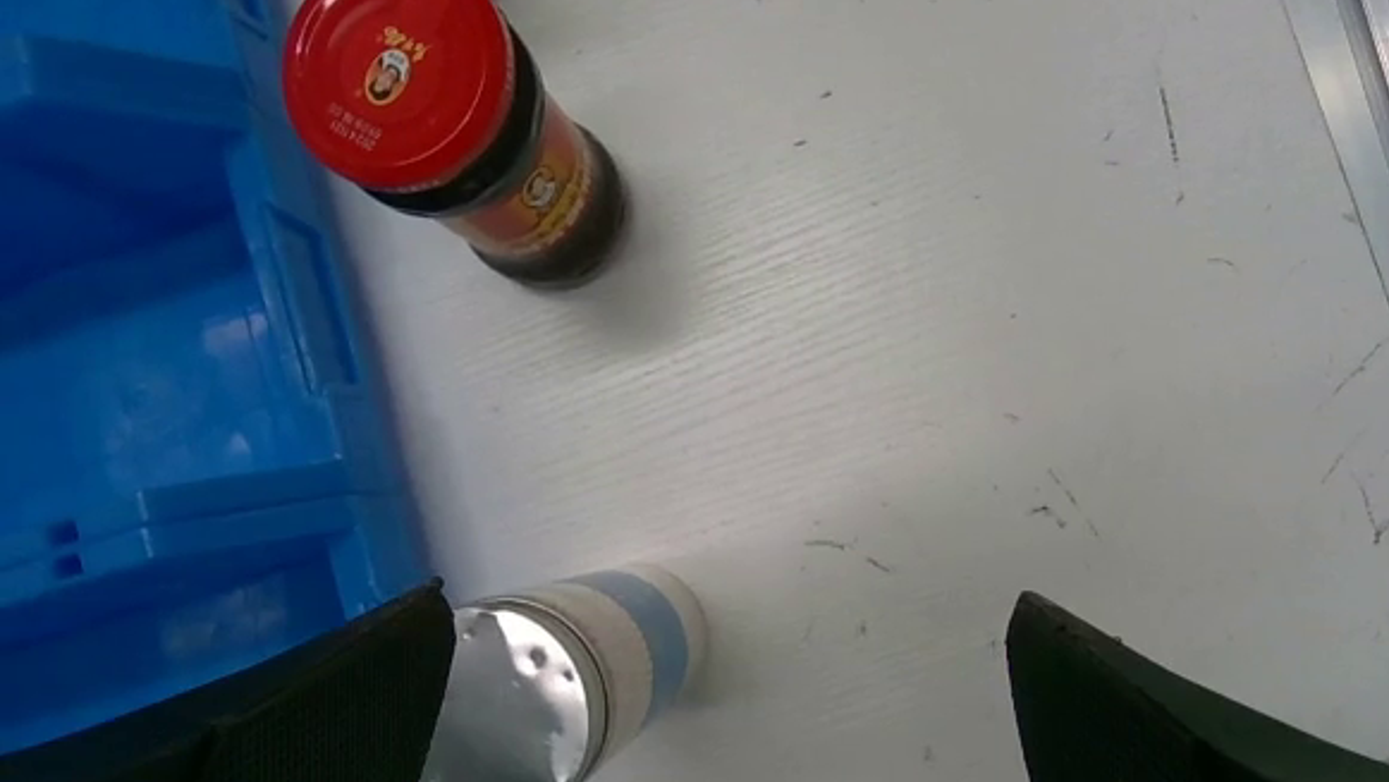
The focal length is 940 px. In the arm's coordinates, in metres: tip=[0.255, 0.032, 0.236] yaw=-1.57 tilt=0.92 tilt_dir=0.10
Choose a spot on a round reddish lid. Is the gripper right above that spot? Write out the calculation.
Round reddish lid: at (395, 68)
Going straight down, the gripper lands at: (825, 561)
Offset right in the picture: about -0.110 m
Offset up in the picture: about 0.139 m
Picture right, in the arm's axes = (cos(yaw), sin(yaw)) = (cos(-1.57), sin(-1.57)) = (0.001, -1.000)
Picture up, in the arm's axes = (-sin(yaw), cos(yaw)) = (1.000, 0.001)
Move = offset right * picture right + offset up * picture up = -0.110 * (0.001, -1.000) + 0.139 * (1.000, 0.001) = (0.139, 0.110) m
New position = tip + move = (0.255, 0.032) + (0.139, 0.110) = (0.394, 0.142) m
Distance to move = sqrt(0.139^2 + 0.110^2) = 0.177 m
Lined up (within 0.02 m)? 0.177 >= 0.02, so no
